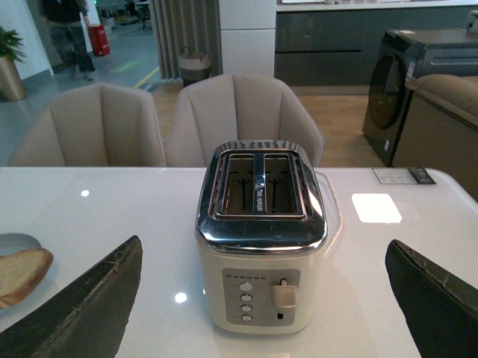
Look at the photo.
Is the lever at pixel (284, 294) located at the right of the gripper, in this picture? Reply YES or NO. YES.
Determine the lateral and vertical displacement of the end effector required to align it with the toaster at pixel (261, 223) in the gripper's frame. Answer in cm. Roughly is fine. Right by 2 centimeters, down by 13 centimeters.
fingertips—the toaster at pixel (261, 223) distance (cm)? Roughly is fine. 23 centimeters.
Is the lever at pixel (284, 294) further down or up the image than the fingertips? Down.
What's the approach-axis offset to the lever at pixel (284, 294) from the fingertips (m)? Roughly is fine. 0.15 meters.
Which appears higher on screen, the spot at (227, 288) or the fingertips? The fingertips.
